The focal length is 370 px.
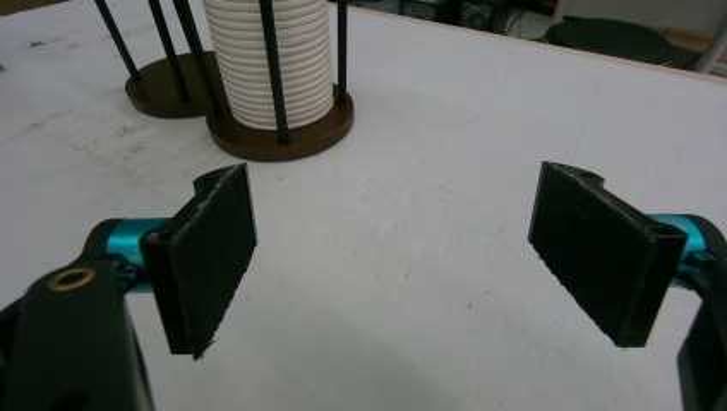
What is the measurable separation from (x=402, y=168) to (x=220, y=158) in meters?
0.12

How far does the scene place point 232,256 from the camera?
9.3 centimetres

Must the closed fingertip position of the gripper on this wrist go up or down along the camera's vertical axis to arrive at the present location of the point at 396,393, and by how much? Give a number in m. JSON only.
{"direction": "down", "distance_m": 0.064}

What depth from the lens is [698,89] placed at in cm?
31.6

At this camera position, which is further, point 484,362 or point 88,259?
point 484,362

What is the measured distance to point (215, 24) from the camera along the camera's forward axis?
0.21 m

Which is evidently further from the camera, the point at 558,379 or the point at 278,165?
the point at 278,165

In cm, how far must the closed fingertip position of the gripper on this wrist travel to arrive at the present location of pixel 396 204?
10.1

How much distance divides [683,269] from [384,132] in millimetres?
211

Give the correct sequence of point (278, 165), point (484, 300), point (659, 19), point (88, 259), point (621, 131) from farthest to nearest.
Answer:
point (659, 19), point (621, 131), point (278, 165), point (484, 300), point (88, 259)

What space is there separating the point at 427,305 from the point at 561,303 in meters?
0.06

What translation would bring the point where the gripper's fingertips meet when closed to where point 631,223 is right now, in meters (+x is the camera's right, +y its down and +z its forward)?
(0.044, -0.003, -0.040)

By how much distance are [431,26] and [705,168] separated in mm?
301

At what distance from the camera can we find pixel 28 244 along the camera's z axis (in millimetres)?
193

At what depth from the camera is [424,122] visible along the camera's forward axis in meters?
0.28

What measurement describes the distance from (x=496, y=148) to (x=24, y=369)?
252 millimetres

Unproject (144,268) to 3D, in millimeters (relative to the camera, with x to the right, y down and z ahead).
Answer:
(-45, 13, 76)

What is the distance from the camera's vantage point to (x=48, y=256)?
0.19 metres

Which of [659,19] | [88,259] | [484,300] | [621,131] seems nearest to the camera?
[88,259]

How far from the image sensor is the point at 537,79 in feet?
1.08

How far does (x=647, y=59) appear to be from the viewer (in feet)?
2.88

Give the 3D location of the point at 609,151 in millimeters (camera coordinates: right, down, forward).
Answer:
(166, -36, 250)

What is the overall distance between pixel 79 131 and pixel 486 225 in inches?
11.55

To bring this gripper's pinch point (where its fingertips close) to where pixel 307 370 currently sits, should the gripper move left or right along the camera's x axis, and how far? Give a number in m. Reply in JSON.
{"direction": "left", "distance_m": 0.030}

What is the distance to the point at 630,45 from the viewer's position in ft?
3.01

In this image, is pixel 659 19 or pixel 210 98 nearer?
pixel 210 98

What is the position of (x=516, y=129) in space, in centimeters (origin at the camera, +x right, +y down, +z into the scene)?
(11.2, -5.5, 27.1)
